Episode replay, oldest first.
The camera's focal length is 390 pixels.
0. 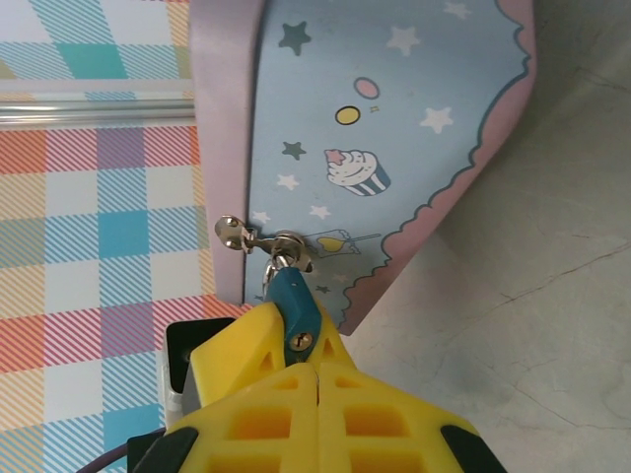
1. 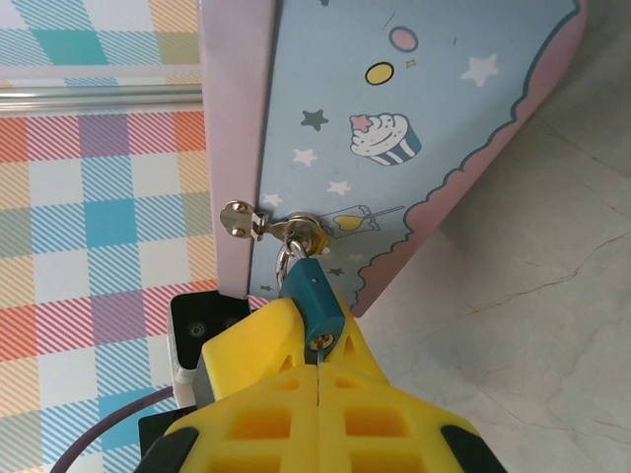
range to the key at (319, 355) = 0.111 metres
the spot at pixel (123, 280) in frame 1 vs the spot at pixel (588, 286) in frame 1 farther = The spot at pixel (123, 280) in frame 1
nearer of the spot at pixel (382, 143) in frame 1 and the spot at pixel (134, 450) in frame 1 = The spot at pixel (382, 143) in frame 1
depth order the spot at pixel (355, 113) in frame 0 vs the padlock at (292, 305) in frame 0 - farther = The padlock at (292, 305) in frame 0
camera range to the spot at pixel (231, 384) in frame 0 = 0.112 metres
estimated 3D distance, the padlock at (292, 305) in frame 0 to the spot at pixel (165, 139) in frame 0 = 0.756 metres
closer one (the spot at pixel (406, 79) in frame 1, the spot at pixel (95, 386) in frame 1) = The spot at pixel (406, 79) in frame 1
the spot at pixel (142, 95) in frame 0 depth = 0.744 metres
